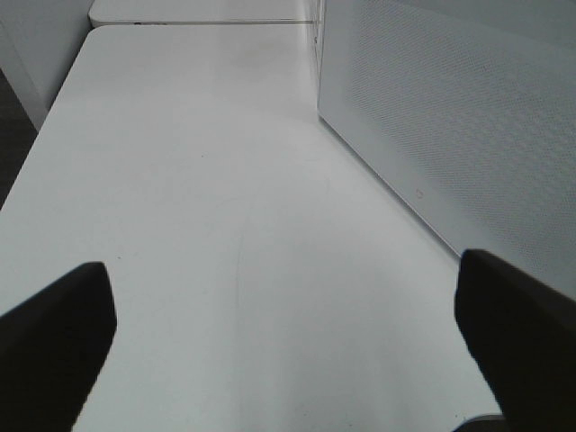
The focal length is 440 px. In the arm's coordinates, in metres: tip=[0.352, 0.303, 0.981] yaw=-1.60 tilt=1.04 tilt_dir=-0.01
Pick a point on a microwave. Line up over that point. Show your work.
Microwave: pixel (468, 117)
Going straight down, the gripper lands: below the image
Error right in the image: about 0.135 m
Error up in the image: about 0.205 m
Image right, in the arm's axes = (cos(yaw), sin(yaw)) = (cos(-1.60), sin(-1.60)) = (-0.029, -1.000)
Image up, in the arm's axes = (-sin(yaw), cos(yaw)) = (1.000, -0.029)
Move = error right * image right + error up * image up = 0.135 * (-0.029, -1.000) + 0.205 * (1.000, -0.029) = (0.201, -0.141) m
New position = tip + move = (0.352, 0.303) + (0.201, -0.141) = (0.553, 0.162) m
Length of the move = sqrt(0.201^2 + (-0.141)^2) = 0.246 m
Lined up before the move (within 0.02 m)? 0.246 >= 0.02, so no
